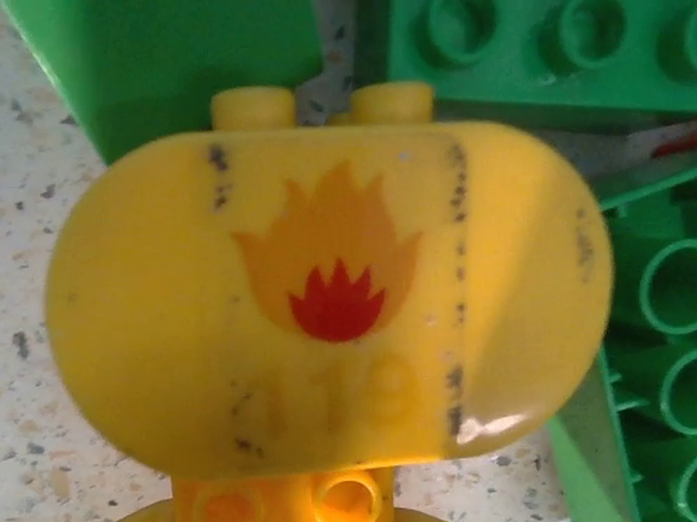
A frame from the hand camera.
Would a 18 millimeters slot accommodate the yellow flame-marked lego widthwise? True or false? Answer: False
Figure out the length of the yellow flame-marked lego. Answer in a sentence. Answer: I'd put the yellow flame-marked lego at 61 millimeters.
